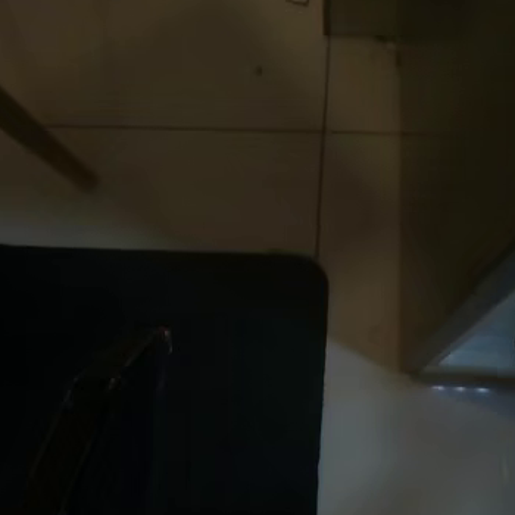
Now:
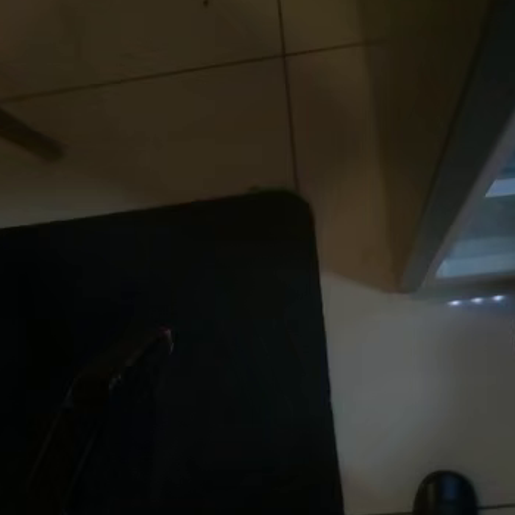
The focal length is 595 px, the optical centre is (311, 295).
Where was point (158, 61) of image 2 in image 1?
[204, 116]
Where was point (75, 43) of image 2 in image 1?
[129, 86]
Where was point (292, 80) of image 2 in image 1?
[327, 156]
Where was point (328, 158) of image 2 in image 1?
[351, 234]
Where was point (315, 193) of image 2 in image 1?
[333, 265]
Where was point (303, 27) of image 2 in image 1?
[346, 110]
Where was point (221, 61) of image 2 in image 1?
[264, 126]
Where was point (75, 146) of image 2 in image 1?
[111, 180]
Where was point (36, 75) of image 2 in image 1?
[86, 108]
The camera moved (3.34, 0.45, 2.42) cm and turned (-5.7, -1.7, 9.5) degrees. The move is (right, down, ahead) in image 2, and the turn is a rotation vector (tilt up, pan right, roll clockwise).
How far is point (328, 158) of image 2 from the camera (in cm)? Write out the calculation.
In image 1: (351, 234)
Lens distortion: small
Without the rotation = (351, 234) rotated by (5.7, 1.7, -9.5) degrees = (354, 166)
Disparity in x = 354 - 328 = 26 px
Pixels from centre = 354 - 311 = 43 px
Depth = (focal length * move right - pixels from centre * move ahead) / disparity = (595 * 3.34 - 43 * 2.42) / 26 = (1987.3 - 104.06) / 26 = 1883.24 / 26 = 72.4 cm
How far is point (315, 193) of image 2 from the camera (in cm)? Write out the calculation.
In image 1: (333, 265)
Lens distortion: small
Without the rotation = (333, 265) rotated by (5.7, 1.7, -9.5) degrees = (341, 201)
Disparity in x = 341 - 315 = 26 px
Pixels from centre = 341 - 311 = 30 px
Depth = (focal length * move right - pixels from centre * move ahead) / disparity = (595 * 3.34 - 30 * 2.42) / 26 = (1987.3 - 72.6) / 26 = 1914.7 / 26 = 73.6 cm
